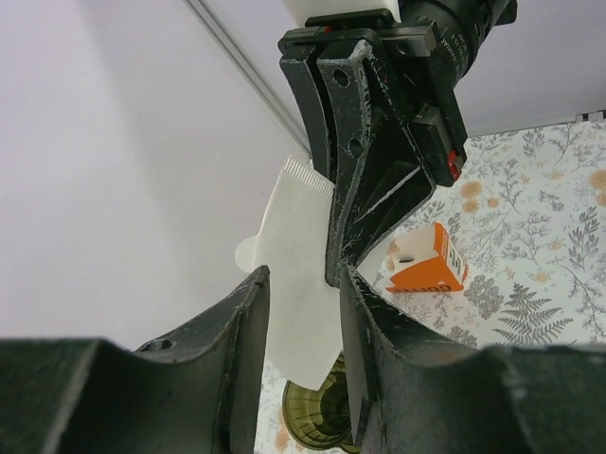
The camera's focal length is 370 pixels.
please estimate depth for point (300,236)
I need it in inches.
7.4 in
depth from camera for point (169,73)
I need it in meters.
0.765 m
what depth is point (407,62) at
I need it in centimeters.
16.1 cm
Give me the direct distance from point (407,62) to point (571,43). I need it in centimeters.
65.5 cm
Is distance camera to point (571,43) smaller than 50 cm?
Nope
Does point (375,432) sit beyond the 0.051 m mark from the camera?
Yep
